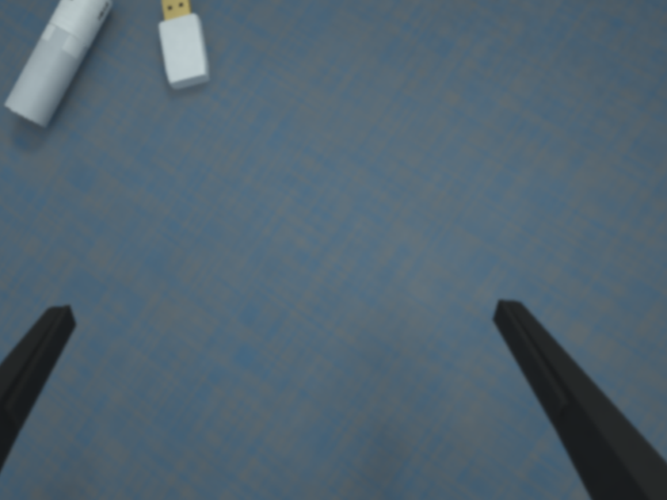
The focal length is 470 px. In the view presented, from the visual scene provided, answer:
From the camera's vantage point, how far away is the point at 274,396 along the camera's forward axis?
0.636ft

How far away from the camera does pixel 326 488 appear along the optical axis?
19.1cm

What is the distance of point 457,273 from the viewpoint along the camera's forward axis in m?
0.20

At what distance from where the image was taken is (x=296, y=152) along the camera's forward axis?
0.658 ft

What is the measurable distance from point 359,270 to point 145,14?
152mm

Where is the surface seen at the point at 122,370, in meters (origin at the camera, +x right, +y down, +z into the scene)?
(-0.092, 0.053, 0.197)

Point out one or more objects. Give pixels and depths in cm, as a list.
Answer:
- plug [182,42]: 19.8 cm
- battery [60,52]: 19.1 cm

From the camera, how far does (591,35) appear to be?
0.20m

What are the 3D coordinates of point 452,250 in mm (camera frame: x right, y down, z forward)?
(46, 0, 195)

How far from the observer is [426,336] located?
193 mm

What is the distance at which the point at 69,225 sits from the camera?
20.2cm

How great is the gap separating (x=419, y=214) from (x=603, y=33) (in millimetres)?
101

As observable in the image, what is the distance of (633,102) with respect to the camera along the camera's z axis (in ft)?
0.65
